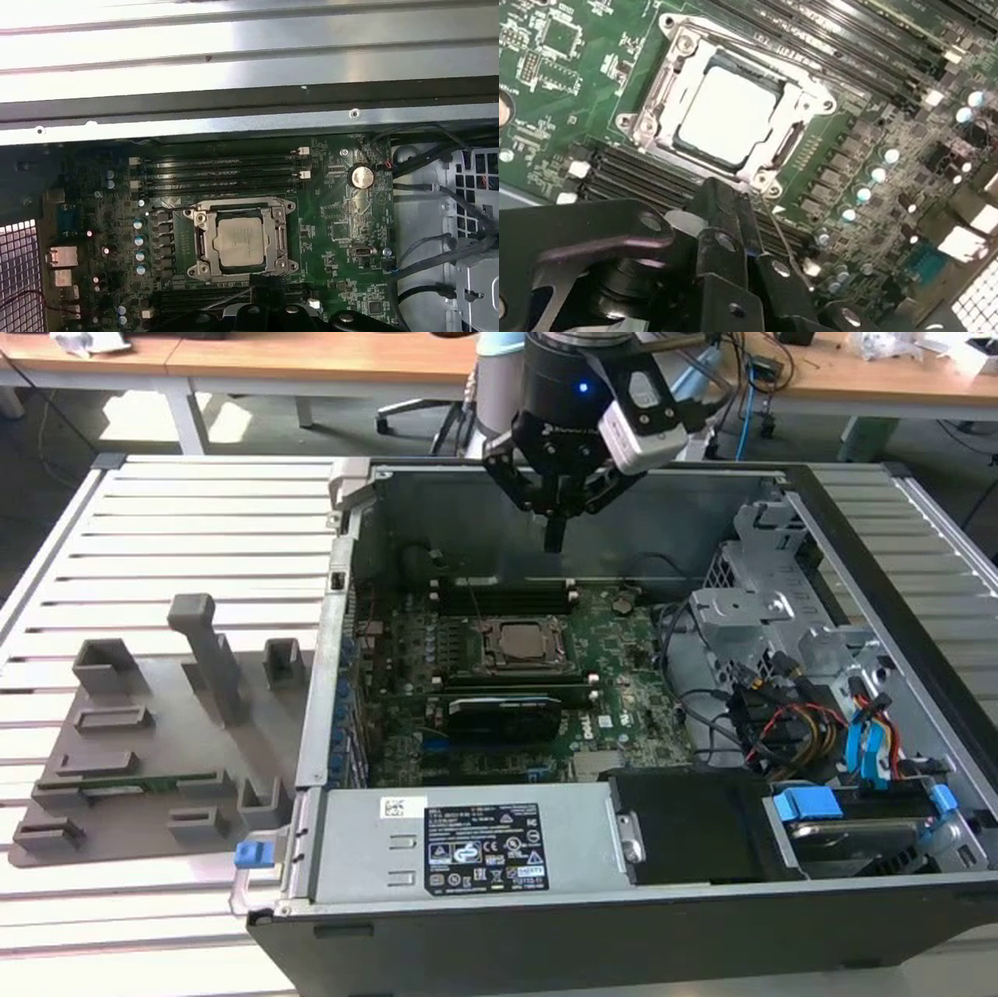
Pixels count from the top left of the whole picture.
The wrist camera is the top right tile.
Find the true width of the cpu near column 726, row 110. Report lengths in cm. Roughly 4.3 centimeters
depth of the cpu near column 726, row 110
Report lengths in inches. Roughly 10.3 inches
